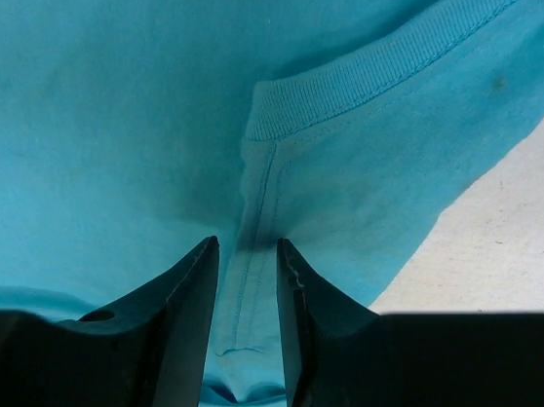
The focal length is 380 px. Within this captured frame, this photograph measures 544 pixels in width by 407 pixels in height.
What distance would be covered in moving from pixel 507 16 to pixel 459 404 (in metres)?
0.109

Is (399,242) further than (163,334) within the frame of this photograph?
Yes

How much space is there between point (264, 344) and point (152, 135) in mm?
119

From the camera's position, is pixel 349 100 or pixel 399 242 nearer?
pixel 349 100

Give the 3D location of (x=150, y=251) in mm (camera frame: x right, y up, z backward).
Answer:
(-55, -22, -171)

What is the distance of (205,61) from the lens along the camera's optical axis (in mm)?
120

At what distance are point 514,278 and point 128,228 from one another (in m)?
0.175

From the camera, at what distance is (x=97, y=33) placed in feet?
0.382

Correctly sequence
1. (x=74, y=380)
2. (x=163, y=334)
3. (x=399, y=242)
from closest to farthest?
(x=74, y=380), (x=163, y=334), (x=399, y=242)

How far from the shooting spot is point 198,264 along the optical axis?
114mm

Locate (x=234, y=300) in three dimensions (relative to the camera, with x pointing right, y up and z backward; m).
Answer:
(-0.017, -0.045, -0.176)

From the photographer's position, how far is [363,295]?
7.11 inches

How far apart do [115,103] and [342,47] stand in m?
0.078

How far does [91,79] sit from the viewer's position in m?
0.125

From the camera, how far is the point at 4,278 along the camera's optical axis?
0.184 m

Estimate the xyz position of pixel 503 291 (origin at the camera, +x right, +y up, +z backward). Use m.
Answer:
(0.109, -0.042, -0.181)

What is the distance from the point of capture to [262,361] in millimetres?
204

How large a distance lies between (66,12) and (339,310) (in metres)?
0.116

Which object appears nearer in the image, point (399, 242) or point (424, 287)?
point (399, 242)

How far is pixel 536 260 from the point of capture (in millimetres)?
169

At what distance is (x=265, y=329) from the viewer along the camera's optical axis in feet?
0.618

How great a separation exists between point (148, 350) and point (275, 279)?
111mm

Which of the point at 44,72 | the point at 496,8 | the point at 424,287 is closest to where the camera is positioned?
the point at 496,8
